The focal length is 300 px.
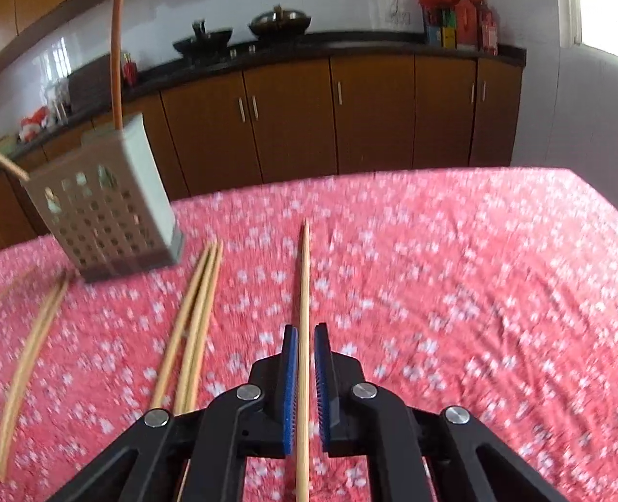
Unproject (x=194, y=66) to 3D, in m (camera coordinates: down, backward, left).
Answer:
(-0.906, -1.180, 0.551)

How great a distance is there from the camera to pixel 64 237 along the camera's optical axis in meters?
0.227

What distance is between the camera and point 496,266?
0.779 feet

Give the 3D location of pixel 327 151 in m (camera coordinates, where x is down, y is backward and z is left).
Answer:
(-0.481, -1.394, -0.088)

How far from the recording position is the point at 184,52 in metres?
1.149

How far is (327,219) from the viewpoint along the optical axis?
1.032ft

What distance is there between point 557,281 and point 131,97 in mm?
1509

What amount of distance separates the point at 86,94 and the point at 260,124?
4.132 ft

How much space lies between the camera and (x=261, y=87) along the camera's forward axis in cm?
114.6

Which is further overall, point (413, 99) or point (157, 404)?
point (413, 99)

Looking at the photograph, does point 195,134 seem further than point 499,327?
Yes

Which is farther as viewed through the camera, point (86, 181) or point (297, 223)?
point (297, 223)

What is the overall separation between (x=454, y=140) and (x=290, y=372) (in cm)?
169.0

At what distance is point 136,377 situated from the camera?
0.183m

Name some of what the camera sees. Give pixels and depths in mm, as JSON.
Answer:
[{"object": "perforated holder", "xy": [108, 220], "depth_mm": 230}]

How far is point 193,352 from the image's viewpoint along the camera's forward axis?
19.5 cm

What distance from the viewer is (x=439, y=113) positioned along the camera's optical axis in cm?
131.9

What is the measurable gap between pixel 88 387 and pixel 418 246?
1.036 feet
